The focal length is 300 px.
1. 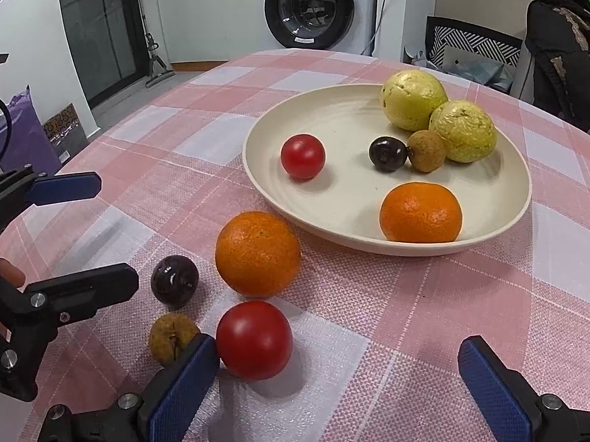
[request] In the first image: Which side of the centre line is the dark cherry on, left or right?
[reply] left
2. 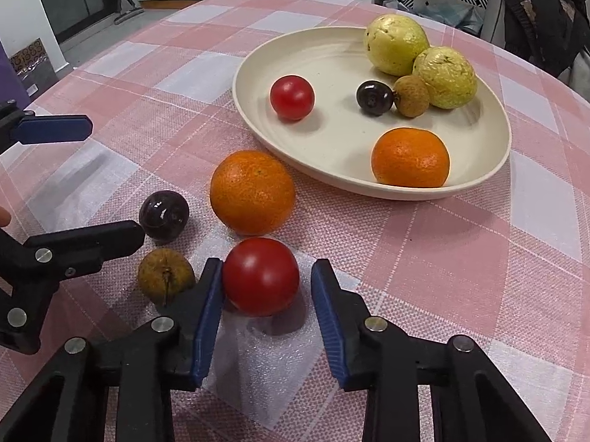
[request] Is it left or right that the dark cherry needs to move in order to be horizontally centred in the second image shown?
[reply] right
